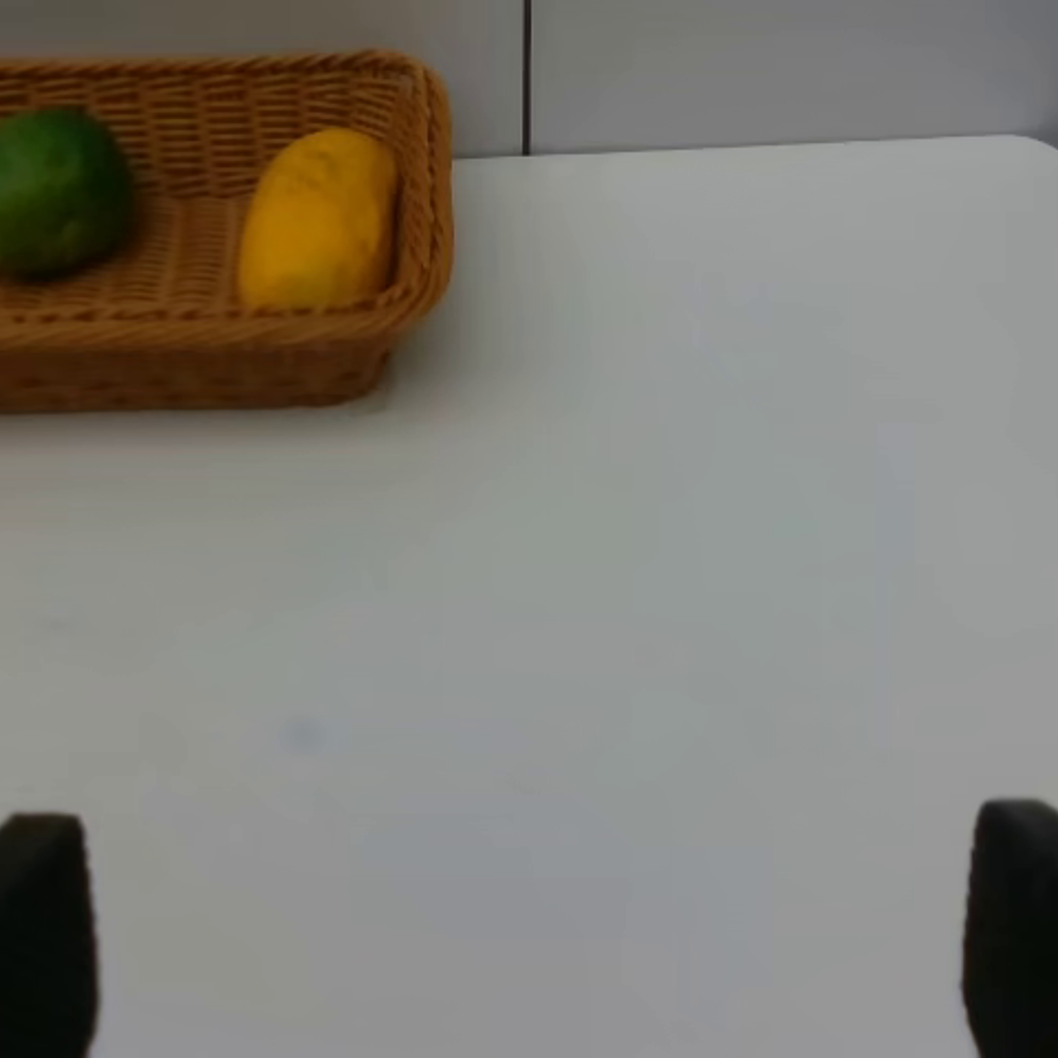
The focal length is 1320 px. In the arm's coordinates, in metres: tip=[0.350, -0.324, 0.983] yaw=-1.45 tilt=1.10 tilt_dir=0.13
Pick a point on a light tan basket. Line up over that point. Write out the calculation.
Light tan basket: at (120, 369)
Where the gripper would land: below the image
Gap right in the image: about -0.148 m
Gap up in the image: about 0.321 m
Image right, in the arm's axes = (cos(yaw), sin(yaw)) = (cos(-1.45), sin(-1.45)) = (0.121, -0.993)
Image up, in the arm's axes = (-sin(yaw), cos(yaw)) = (0.993, 0.121)
Move = gap right * image right + gap up * image up = -0.148 * (0.121, -0.993) + 0.321 * (0.993, 0.121) = (0.301, 0.186) m
New position = tip + move = (0.350, -0.324) + (0.301, 0.186) = (0.651, -0.138) m
Distance to move = sqrt(0.301^2 + 0.186^2) = 0.354 m
Lined up before the move (within 0.02 m)? 0.354 >= 0.02, so no
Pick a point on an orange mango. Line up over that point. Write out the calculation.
Orange mango: at (316, 217)
Where the gripper would land: below the image
Gap right in the image: about -0.074 m
Gap up in the image: about 0.376 m
Image right, in the arm's axes = (cos(yaw), sin(yaw)) = (cos(-1.45), sin(-1.45)) = (0.121, -0.993)
Image up, in the arm's axes = (-sin(yaw), cos(yaw)) = (0.993, 0.121)
Move = gap right * image right + gap up * image up = -0.074 * (0.121, -0.993) + 0.376 * (0.993, 0.121) = (0.364, 0.119) m
New position = tip + move = (0.350, -0.324) + (0.364, 0.119) = (0.714, -0.205) m
Distance to move = sqrt(0.364^2 + 0.119^2) = 0.383 m
Lined up before the move (within 0.02 m)? 0.383 >= 0.02, so no
